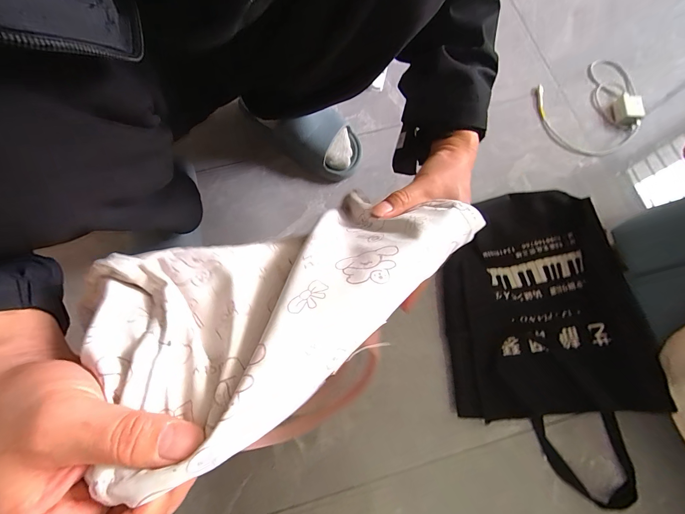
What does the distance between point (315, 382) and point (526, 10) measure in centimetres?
100.5

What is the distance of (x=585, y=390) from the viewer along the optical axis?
0.510 m

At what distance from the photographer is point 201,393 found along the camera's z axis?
0.188 metres

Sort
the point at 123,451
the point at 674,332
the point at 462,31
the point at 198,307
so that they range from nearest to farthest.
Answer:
the point at 123,451 → the point at 198,307 → the point at 462,31 → the point at 674,332

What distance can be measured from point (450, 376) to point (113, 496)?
473mm

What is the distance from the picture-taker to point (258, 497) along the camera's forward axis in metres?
0.482

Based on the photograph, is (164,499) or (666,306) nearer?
(164,499)

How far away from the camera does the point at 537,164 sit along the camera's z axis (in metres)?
0.632

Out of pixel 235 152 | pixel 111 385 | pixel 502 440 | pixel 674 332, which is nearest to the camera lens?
pixel 111 385

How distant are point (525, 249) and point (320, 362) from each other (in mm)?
497

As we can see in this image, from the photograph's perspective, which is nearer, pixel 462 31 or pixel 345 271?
pixel 345 271

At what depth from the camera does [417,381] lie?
0.528 m

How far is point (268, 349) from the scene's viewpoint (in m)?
0.189

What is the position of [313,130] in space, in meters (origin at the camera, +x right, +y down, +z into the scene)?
(-0.053, -0.230, 0.583)

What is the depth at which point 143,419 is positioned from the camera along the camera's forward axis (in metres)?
0.164

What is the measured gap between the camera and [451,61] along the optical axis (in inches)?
13.16

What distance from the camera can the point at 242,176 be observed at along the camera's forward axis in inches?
25.09

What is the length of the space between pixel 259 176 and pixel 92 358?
49.5 centimetres

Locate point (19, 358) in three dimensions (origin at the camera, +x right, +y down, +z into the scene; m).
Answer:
(-0.193, 0.061, 0.192)

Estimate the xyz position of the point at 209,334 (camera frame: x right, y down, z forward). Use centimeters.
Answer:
(-9.3, 5.5, 22.5)

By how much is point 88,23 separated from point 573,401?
68.9cm

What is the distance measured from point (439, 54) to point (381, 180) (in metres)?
0.296

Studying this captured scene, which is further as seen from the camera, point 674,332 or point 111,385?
point 674,332
